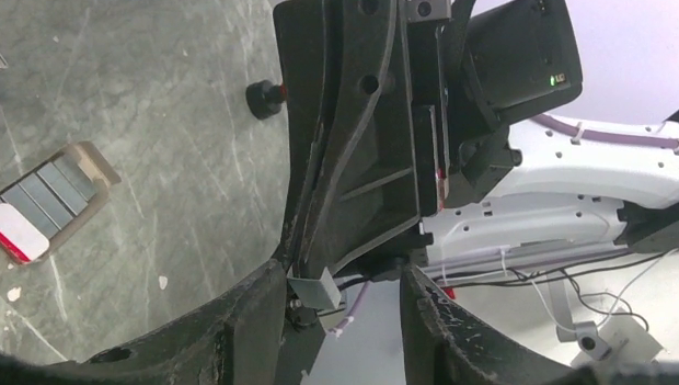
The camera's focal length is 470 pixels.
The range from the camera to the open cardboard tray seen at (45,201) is 0.285 meters.
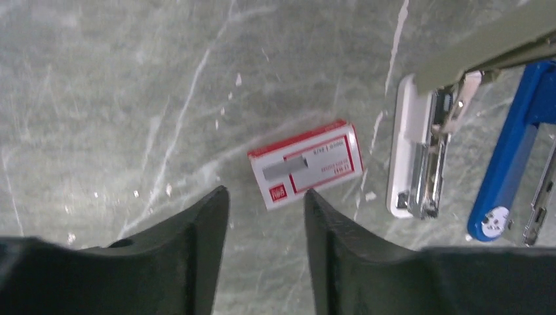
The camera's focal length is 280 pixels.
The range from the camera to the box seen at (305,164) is 0.180 meters.
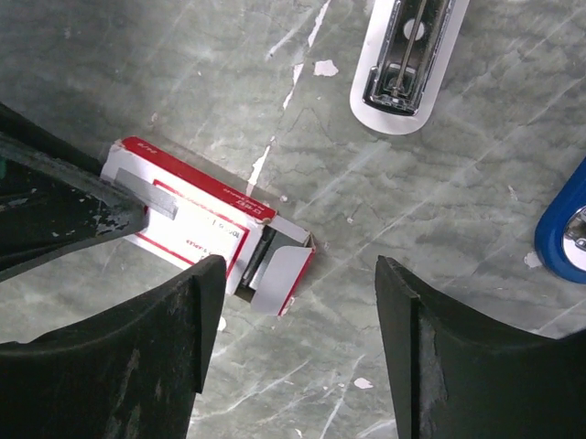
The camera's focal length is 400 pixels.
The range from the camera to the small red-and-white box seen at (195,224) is 0.160 meters.
